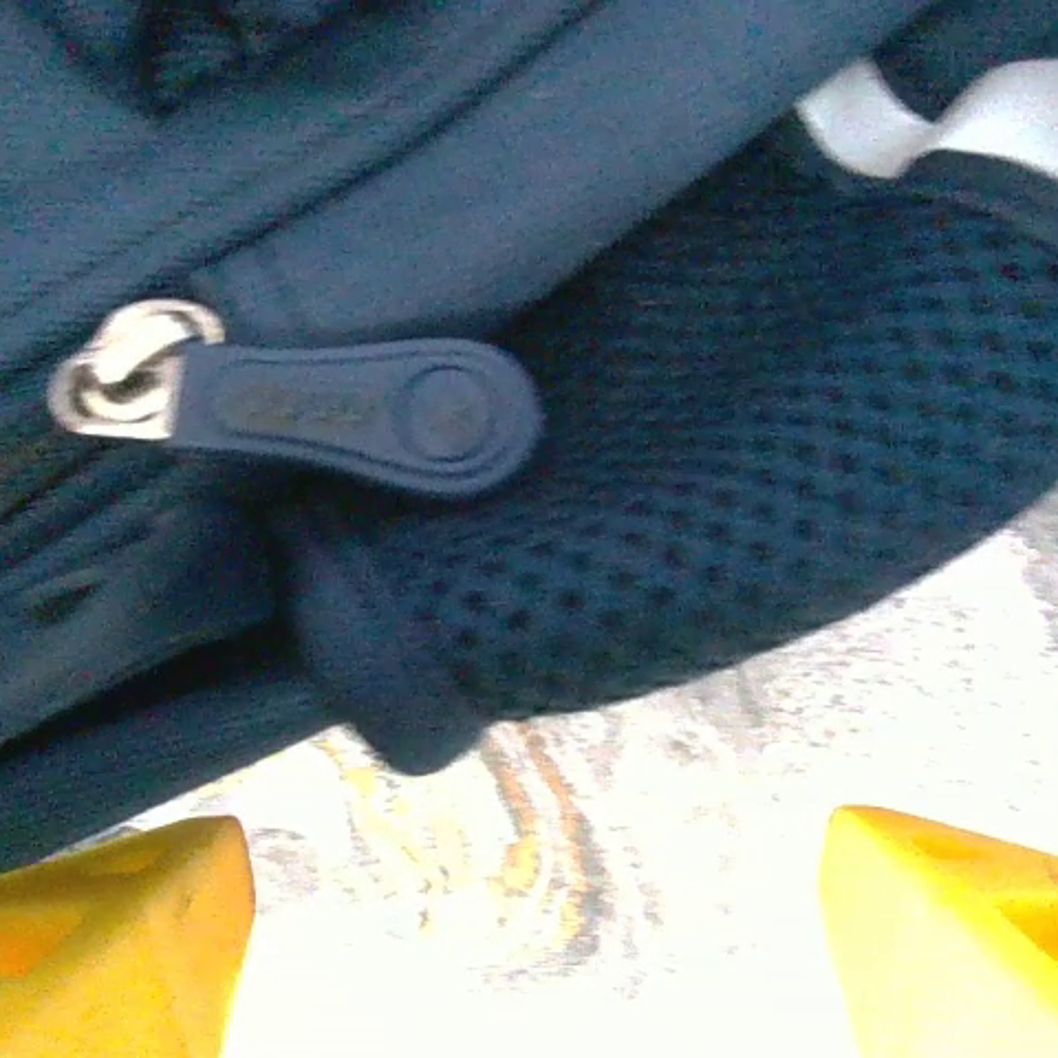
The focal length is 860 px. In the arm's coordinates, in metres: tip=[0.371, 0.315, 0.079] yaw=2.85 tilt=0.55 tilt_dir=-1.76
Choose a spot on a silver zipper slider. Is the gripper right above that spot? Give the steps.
Silver zipper slider: pixel (433, 417)
Going straight down, the gripper lands at: (557, 763)
Gap right in the image ≈ -0.006 m
Gap up in the image ≈ 0.043 m
Image right, in the arm's axes = (cos(yaw), sin(yaw)) = (cos(2.85), sin(2.85)) = (-0.958, 0.287)
Image up, in the arm's axes = (-sin(yaw), cos(yaw)) = (-0.287, -0.958)
Move = gap right × image right + gap up × image up = -0.006 × (-0.958, 0.287) + 0.043 × (-0.287, -0.958) = (-0.007, -0.043) m
Target = tip + move = (0.371, 0.315) + (-0.007, -0.043) = (0.364, 0.272) m
Length of the move = √((-0.007)² + (-0.043)²) = 0.044 m
Lined up (within 0.02 m)? 0.044 ≥ 0.02, so no
